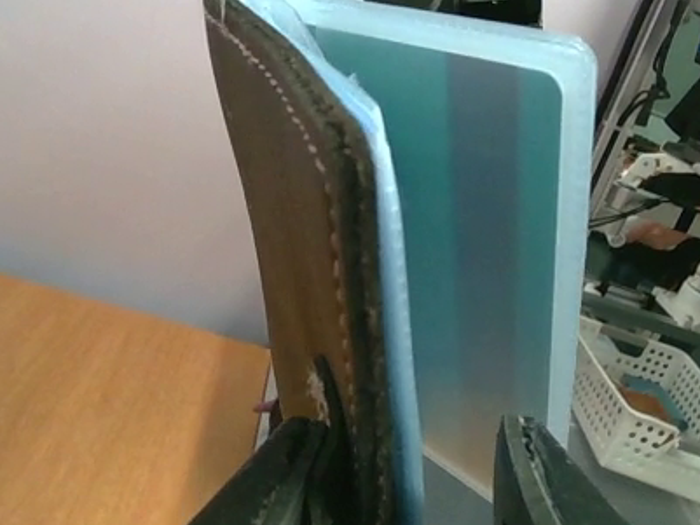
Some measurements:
(1) The spot at pixel (636,306) or the spot at pixel (201,211), which one's closer?
Solution: The spot at pixel (201,211), by the look of it.
(2) What is the depth value of the spot at pixel (606,86)?
Solution: Maybe 74.5 cm.
(3) What distance is the spot at pixel (418,138) from the camera at?
Solution: 10.1 cm from the camera.
(4) Which of the spot at pixel (514,4) or the spot at pixel (669,201) is the shorter distance from the camera?
Solution: The spot at pixel (514,4), by the look of it.
(5) Any idea how far the spot at pixel (606,86) is from the spot at pixel (699,334)?
Solution: About 74.8 cm apart.
(6) Distance from the spot at pixel (418,138) to the spot at pixel (514,4)?
Solution: ~12.1 cm
